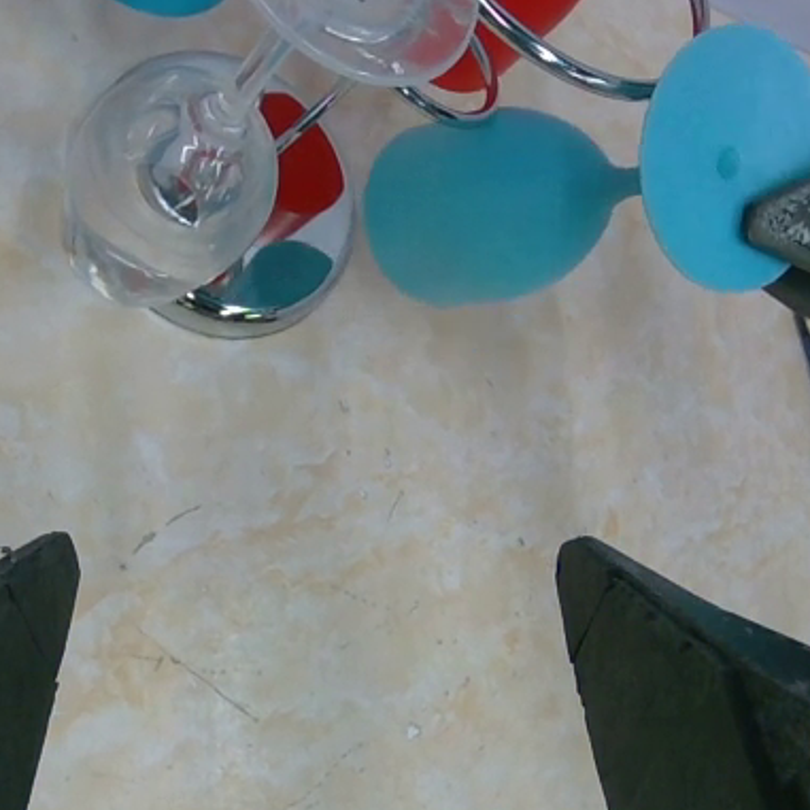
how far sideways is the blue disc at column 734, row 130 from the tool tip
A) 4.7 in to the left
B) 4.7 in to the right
B)
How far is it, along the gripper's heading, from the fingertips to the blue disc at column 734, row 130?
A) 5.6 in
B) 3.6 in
A)
